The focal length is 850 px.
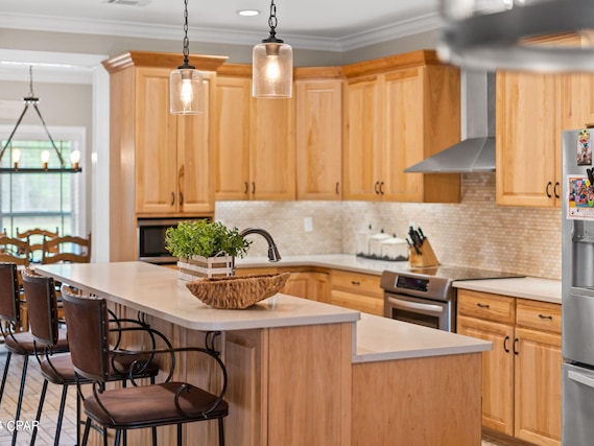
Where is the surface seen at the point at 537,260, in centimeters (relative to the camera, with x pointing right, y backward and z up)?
(148, -522, -23)

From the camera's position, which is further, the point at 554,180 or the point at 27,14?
the point at 27,14

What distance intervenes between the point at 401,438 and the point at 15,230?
740 centimetres

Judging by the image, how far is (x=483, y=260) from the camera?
5709 mm

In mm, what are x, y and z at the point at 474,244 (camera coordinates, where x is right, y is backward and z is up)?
(1208, -5791, -149)

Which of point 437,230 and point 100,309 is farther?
point 437,230

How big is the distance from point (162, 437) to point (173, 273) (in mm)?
880

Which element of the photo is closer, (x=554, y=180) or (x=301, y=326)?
(x=301, y=326)

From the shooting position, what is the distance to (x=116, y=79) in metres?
6.23

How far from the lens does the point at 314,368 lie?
9.14 ft

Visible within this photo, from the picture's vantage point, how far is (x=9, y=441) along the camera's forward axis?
4819mm

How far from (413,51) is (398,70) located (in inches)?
7.6

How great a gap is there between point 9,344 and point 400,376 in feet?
6.75

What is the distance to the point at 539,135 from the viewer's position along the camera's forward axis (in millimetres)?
4732

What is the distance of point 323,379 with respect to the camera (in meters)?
2.80

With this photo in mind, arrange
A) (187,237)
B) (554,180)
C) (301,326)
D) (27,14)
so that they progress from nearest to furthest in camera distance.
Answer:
(301,326) < (187,237) < (554,180) < (27,14)

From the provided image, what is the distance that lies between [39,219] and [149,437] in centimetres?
623

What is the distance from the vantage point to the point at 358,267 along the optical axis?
19.5 ft

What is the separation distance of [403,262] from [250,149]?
1464 mm

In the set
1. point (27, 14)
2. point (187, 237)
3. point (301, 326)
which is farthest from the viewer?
point (27, 14)

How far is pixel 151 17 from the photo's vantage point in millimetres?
6033

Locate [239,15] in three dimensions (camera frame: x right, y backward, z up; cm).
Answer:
(-40, -596, 146)

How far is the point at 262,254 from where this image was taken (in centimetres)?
688
